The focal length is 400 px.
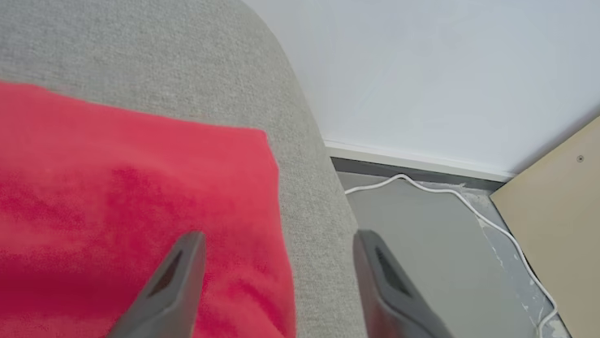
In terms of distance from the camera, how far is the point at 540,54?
655 mm

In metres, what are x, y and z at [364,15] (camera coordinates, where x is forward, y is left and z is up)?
(0.527, -0.082, 0.196)

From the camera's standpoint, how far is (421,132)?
74.4cm

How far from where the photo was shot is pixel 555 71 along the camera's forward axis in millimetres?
695

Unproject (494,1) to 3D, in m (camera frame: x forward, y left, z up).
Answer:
(0.552, -0.260, 0.224)

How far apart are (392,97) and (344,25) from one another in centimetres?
17.0

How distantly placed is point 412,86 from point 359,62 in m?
0.11

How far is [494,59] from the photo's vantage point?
64.3 centimetres

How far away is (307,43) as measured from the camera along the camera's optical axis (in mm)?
540

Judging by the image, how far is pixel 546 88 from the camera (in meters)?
0.73

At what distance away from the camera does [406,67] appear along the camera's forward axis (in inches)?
24.06

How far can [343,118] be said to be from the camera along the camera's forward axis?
0.67 meters
